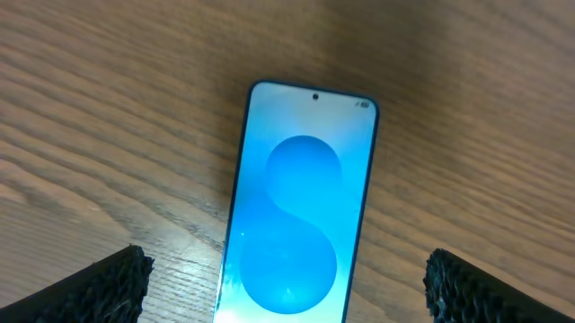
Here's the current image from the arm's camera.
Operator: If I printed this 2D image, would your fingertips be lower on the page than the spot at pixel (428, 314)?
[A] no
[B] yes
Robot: [A]
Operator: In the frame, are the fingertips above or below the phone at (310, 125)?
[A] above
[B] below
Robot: [B]
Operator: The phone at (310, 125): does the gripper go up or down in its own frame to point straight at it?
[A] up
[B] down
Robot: [A]
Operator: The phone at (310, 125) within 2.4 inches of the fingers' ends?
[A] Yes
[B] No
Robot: [B]
